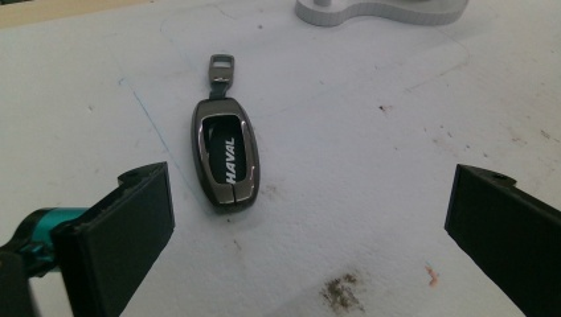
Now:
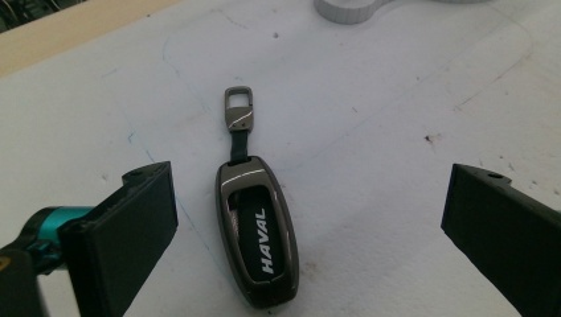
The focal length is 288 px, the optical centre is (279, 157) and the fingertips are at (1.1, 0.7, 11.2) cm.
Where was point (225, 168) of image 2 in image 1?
[203, 104]
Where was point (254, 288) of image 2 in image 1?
[217, 190]
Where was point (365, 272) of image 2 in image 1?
[320, 197]
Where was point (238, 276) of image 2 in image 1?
[204, 184]
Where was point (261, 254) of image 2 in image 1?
[226, 169]
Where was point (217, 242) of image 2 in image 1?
[188, 163]
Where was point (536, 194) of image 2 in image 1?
[469, 156]
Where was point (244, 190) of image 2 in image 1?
[217, 123]
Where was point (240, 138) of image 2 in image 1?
[219, 87]
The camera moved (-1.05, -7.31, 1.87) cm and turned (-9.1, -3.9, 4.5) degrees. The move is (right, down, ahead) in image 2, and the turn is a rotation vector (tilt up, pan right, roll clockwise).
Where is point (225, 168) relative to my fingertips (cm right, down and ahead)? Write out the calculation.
Match in image 1: (203, 104)
Lens distortion: small
Without the rotation = (203, 104) rotated by (9.1, 3.9, -4.5) degrees = (215, 62)
Disparity in y = 62 - 168 = -106 px
Pixels from centre = 62 - 157 = -95 px
Depth = (focal length × move down - pixels from centre × move ahead) / disparity = (288 × (-7.31) - (-95) × 1.87) / (-106) = (-2105.28 - (-177.65)) / (-106) = -1927.63 / (-106) = 18.2 cm
Right of the camera = (x - centre x) × depth / focal length = (225 - 279) × 18.2 / 288 = -3.4 cm
Down from the camera = (y - centre y) × depth / focal length = (168 - 157) × 18.2 / 288 = 0.7 cm
From the fingertips = (right, down, depth) - fingertips = (-3.4, 0.7, 18.2) - (1.1, 0.7, 11.2) = (-4.5, 0.0, 7.0) cm
Between the fingers? no
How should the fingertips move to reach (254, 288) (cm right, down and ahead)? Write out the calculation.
Match in image 1: (217, 190)
Lens distortion: small
Without the rotation = (217, 190) rotated by (9.1, 3.9, -4.5) degrees = (239, 148)
Disparity in y = 148 - 288 = -140 px
Pixels from centre = 148 - 157 = -9 px
Depth = (focal length × move down - pixels from centre × move ahead) / disparity = (288 × (-7.31) - (-9) × 1.87) / (-140) = (-2105.28 - (-16.83)) / (-140) = -2088.45 / (-140) = 14.9 cm
Right of the camera = (x - centre x) × depth / focal length = (254 - 279) × 14.9 / 288 = -1.3 cm
Down from the camera = (y - centre y) × depth / focal length = (288 - 157) × 14.9 / 288 = 6.8 cm
From the fingertips = (right, down, depth) - fingertips = (-1.3, 6.8, 14.9) - (1.1, 0.7, 11.2) = (-2.4, 6.1, 3.7) cm
Between the fingers? no
